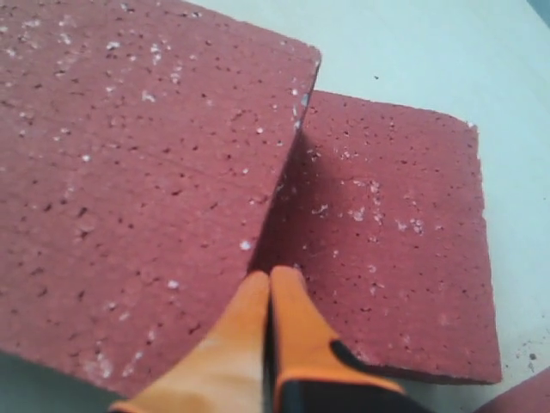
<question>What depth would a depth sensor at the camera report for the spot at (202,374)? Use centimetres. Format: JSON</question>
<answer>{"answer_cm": 6.8}</answer>
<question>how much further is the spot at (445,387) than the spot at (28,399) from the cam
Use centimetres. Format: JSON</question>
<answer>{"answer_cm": 2.8}</answer>
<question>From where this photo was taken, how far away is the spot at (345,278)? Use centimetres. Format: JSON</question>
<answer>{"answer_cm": 17.0}</answer>
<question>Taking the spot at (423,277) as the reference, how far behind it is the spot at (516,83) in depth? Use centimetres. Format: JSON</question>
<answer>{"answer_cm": 12.0}</answer>
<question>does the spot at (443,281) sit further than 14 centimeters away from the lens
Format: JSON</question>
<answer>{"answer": true}</answer>
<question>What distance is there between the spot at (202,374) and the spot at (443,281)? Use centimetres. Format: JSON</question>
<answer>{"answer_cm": 13.4}</answer>
